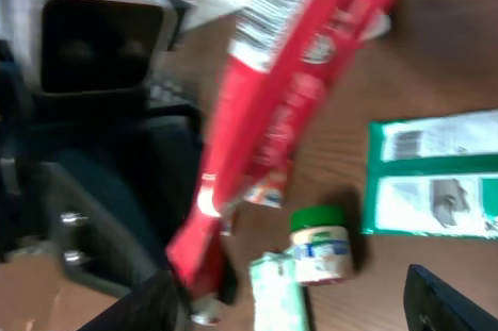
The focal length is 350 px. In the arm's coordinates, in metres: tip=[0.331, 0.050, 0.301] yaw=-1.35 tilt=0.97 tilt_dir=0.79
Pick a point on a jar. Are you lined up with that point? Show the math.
Jar: pixel (321, 248)
Spot straight below the gripper: (490, 293)
Error right in the image ≈ -0.147 m
Error up in the image ≈ 0.047 m
Image right, in the arm's axes = (cos(yaw), sin(yaw)) = (cos(-1.35), sin(-1.35)) = (0.219, -0.976)
Image up, in the arm's axes = (-sin(yaw), cos(yaw)) = (0.976, 0.219)
Move = error right × image right + error up × image up = -0.147 × (0.219, -0.976) + 0.047 × (0.976, 0.219) = (0.014, 0.154) m
Target = tip + move = (0.331, 0.050) + (0.014, 0.154) = (0.345, 0.204) m
Distance to move = √(0.014² + 0.154²) = 0.155 m
Lined up (within 0.02 m)? 0.155 ≥ 0.02, so no
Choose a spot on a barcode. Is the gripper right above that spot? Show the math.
Barcode: pixel (406, 139)
Spot straight below the gripper: (490, 293)
Error right in the image ≈ -0.055 m
Error up in the image ≈ 0.168 m
Image right, in the arm's axes = (cos(yaw), sin(yaw)) = (cos(-1.35), sin(-1.35)) = (0.219, -0.976)
Image up, in the arm's axes = (-sin(yaw), cos(yaw)) = (0.976, 0.219)
Move = error right × image right + error up × image up = -0.055 × (0.219, -0.976) + 0.168 × (0.976, 0.219) = (0.152, 0.090) m
Target = tip + move = (0.331, 0.050) + (0.152, 0.090) = (0.483, 0.140) m
Distance to move = √(0.152² + 0.090²) = 0.177 m
Lined up (within 0.02 m)? 0.177 ≥ 0.02, so no
